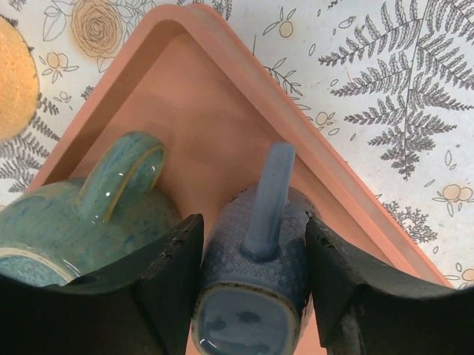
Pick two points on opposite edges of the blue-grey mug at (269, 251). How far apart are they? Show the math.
Actual span ≈ 3.9 cm
Endpoints: (208, 245), (305, 256)
Span in the image = √((305 − 208)² + (256 − 245)²) = 98 px
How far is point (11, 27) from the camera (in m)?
0.220
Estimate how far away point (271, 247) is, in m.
0.117
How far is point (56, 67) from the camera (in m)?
0.226
